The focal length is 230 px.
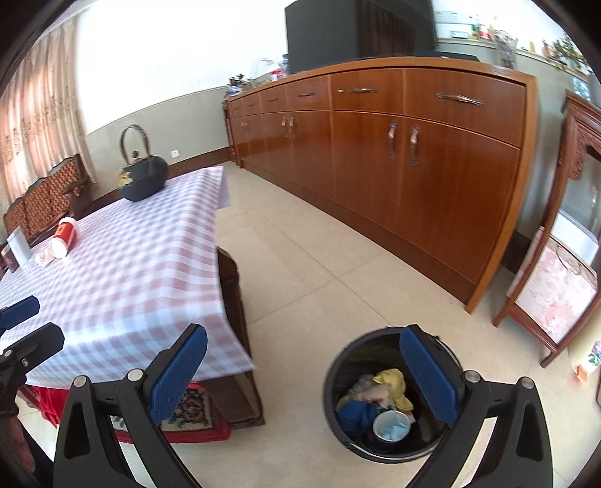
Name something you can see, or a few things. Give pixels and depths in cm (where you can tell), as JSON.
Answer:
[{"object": "black trash bin", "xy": [390, 390], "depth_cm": 36.6}, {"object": "carved wooden stand", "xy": [564, 164]}, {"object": "cup", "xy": [64, 237]}, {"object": "tissue", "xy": [45, 258]}]

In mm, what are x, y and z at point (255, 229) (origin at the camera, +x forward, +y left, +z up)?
(1170, 245, 149)

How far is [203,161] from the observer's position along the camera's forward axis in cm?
240.5

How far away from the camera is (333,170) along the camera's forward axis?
39.93 inches

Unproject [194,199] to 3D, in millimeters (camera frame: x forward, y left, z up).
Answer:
(380, 200, 109)

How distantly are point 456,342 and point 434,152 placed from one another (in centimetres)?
58.3

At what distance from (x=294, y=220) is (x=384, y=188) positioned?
54.7 centimetres

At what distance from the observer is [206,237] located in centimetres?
31.0

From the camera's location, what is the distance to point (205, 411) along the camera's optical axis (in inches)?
15.37

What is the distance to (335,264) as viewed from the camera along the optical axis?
902 mm

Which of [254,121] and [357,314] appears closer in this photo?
[357,314]

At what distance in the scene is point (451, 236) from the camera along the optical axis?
62.4 cm

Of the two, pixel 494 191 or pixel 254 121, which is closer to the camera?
pixel 494 191

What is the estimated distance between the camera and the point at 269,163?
5.197ft

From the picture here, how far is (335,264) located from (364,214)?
0.26 m

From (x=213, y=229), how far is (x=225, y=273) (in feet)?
1.34

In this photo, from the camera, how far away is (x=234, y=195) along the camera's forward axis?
1606mm
